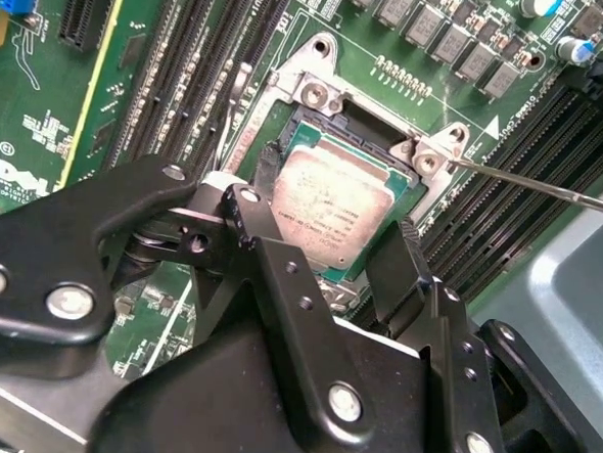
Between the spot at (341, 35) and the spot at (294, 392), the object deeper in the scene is the spot at (341, 35).
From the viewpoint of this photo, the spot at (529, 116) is 0.139 m away.
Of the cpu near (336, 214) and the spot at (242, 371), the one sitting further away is the cpu near (336, 214).
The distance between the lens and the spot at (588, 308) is 0.143 m.
